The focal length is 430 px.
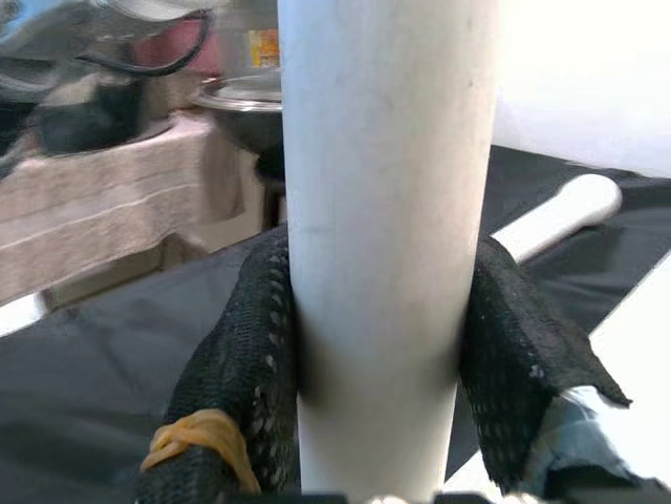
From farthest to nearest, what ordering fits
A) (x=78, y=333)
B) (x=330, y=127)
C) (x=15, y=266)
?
(x=15, y=266)
(x=78, y=333)
(x=330, y=127)

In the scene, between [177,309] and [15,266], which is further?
[15,266]

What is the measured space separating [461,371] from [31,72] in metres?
0.26

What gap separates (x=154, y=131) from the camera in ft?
2.27

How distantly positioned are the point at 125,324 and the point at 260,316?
11.48 inches

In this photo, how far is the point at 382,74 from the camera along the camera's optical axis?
0.06 meters

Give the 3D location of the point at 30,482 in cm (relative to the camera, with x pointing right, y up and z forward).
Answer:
(-14.4, -11.1, 20.0)

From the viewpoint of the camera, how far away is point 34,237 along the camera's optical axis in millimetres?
600

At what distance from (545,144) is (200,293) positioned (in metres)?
0.57

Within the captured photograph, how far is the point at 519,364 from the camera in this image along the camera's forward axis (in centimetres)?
5.8

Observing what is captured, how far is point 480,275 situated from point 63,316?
34.4 cm

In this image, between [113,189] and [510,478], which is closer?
[510,478]

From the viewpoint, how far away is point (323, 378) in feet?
0.25

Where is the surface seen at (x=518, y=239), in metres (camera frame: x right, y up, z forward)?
(0.184, 0.007, 0.427)

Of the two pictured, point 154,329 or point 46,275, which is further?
point 46,275

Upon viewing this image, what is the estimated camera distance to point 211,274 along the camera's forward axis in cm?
38.4

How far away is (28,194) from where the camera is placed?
1.890 ft

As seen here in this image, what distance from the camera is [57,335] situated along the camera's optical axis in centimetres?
30.1

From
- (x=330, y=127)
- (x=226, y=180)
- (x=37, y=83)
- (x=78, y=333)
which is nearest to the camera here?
(x=330, y=127)

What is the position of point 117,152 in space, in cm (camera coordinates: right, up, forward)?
(-32.7, 14.0, 63.4)

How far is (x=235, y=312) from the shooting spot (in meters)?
0.07

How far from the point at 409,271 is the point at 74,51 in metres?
0.24
